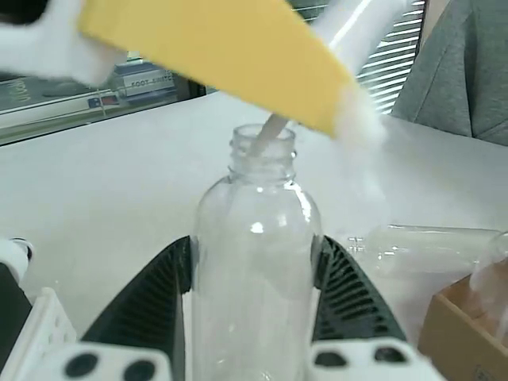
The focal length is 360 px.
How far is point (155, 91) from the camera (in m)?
0.76
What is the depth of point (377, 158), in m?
0.46
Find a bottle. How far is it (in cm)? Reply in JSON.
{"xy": [256, 238], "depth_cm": 11.3}
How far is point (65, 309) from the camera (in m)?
0.27
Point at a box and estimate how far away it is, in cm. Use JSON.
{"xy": [457, 339], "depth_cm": 19.7}
